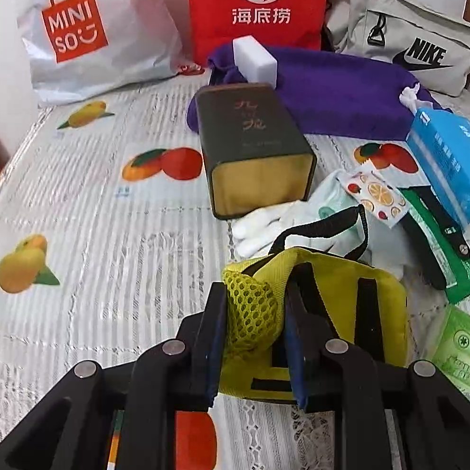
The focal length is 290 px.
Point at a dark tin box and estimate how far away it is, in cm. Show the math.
Location: (253, 154)
Opposite edges: (203, 156), (306, 138)
Size in the image = sqrt((306 - 203)^2 + (156 - 138)^2) = 105 px
Physical size ≈ 7.8 cm
Distance from the camera = focal length * physical size / size in the image = 290 * 7.8 / 105 = 21.5 cm
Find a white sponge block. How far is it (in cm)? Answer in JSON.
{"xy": [253, 59], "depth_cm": 33.9}
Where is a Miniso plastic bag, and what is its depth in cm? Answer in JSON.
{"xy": [87, 6], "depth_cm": 25.0}
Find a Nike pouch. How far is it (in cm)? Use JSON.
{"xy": [405, 40], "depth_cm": 39.8}
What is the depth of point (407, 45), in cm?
40.3
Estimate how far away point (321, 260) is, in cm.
13.5
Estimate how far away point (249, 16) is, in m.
0.390
